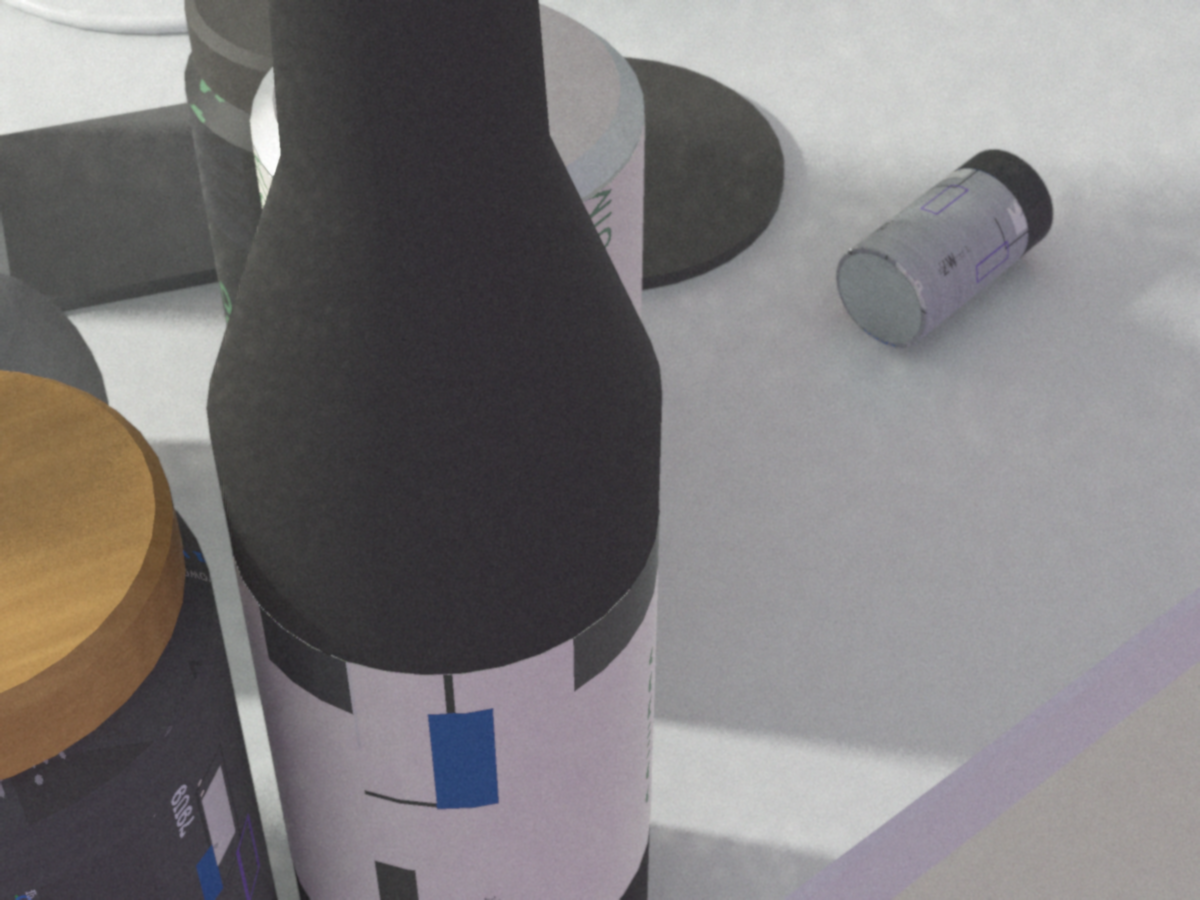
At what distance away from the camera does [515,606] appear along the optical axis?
0.264m

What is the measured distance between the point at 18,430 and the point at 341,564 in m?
0.053

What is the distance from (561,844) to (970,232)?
0.217 meters

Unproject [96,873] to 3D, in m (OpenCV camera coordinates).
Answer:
(-0.066, 0.055, 0.272)

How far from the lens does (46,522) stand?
266mm

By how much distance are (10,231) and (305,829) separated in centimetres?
23.9

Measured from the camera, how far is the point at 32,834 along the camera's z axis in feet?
0.850

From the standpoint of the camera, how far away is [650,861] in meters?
0.385

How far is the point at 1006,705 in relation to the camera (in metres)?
0.409

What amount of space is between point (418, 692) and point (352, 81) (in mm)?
88

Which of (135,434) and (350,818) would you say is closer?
(135,434)

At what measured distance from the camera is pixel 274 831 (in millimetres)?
389

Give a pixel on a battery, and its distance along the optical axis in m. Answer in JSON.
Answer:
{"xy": [944, 247], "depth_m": 0.468}

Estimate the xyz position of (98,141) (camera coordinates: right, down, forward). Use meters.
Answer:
(-0.127, -0.078, 0.527)

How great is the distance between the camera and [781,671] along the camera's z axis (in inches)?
16.35

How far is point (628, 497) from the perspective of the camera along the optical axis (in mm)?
266

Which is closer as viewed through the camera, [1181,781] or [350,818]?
[350,818]

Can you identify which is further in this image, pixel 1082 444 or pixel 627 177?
pixel 1082 444
